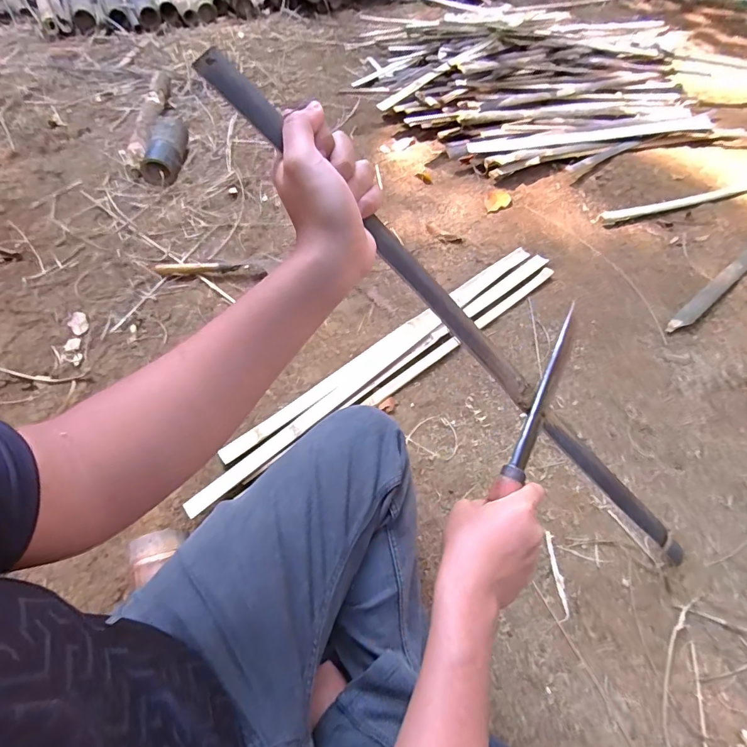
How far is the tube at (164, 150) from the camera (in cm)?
138.3
